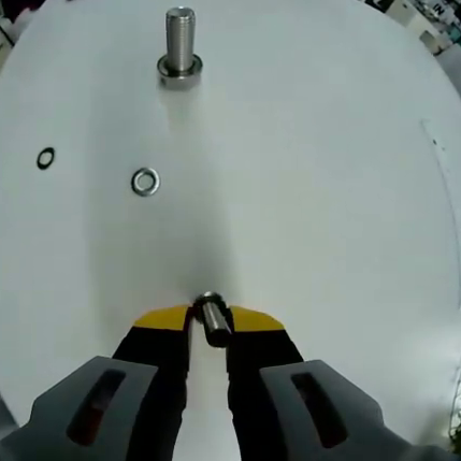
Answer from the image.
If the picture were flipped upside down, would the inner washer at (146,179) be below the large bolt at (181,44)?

No

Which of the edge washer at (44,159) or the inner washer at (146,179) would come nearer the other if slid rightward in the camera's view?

The edge washer

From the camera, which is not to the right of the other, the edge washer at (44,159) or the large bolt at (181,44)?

The edge washer

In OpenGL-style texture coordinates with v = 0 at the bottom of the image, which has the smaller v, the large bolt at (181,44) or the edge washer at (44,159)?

The edge washer

